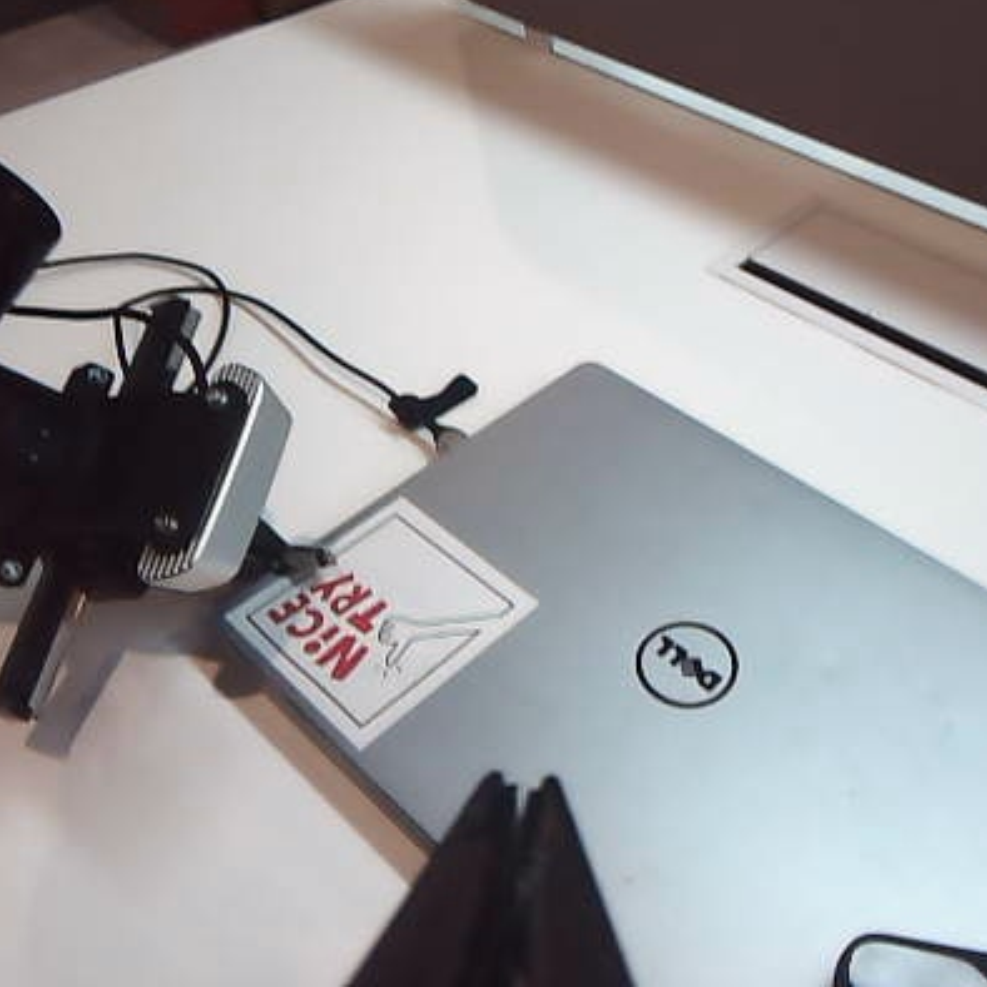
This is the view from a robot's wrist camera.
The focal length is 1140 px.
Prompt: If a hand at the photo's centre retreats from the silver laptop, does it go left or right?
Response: Left.

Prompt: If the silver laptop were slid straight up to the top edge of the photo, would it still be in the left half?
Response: No.

